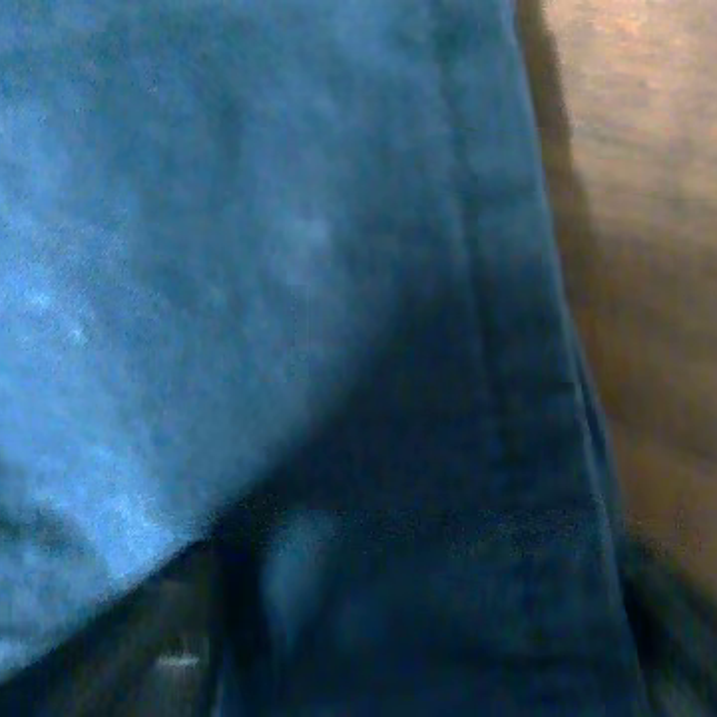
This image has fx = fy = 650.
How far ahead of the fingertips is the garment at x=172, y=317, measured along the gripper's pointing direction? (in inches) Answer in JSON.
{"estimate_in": 1}

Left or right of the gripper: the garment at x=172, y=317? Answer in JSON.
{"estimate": "left"}

